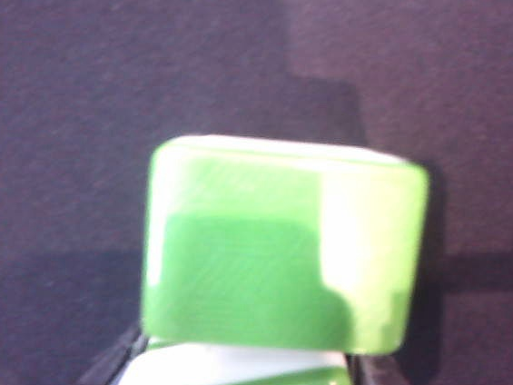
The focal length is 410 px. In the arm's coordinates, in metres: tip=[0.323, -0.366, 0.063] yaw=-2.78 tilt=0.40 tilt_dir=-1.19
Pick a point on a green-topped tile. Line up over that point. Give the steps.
Green-topped tile: pixel (283, 246)
Where the gripper would land: (250, 339)
Gap right in the picture: about 0.007 m
Gap up in the picture: about 0.029 m
Picture right, in the arm's axes = (cos(yaw), sin(yaw)) = (cos(-2.78), sin(-2.78)) = (-0.935, -0.354)
Picture up, in the arm's axes = (-sin(yaw), cos(yaw)) = (0.354, -0.935)
Move = gap right * picture right + gap up * picture up = 0.007 * (-0.935, -0.354) + 0.029 * (0.354, -0.935) = (0.004, -0.030) m
Target = tip + move = (0.323, -0.366) + (0.004, -0.030) = (0.327, -0.396) m
Distance to move = sqrt(0.004^2 + (-0.030)^2) = 0.030 m
Lined up to begin with (within 0.02 m)? 0.030 >= 0.02, so no
